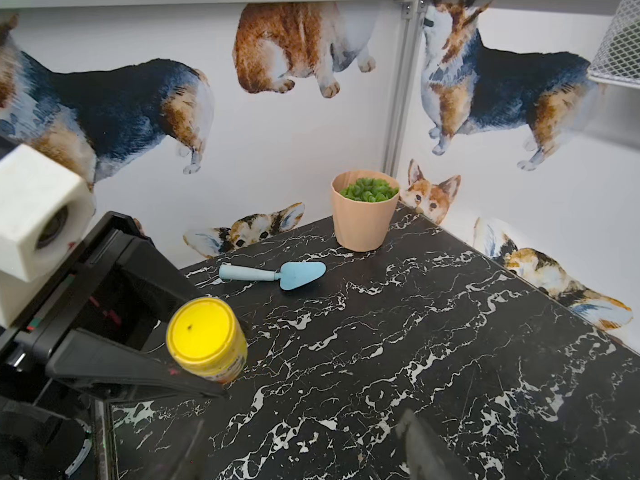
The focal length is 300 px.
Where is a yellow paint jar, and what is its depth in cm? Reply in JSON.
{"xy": [207, 345], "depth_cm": 13.1}
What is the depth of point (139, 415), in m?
0.401
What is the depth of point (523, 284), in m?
0.578
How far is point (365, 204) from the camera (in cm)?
54.5
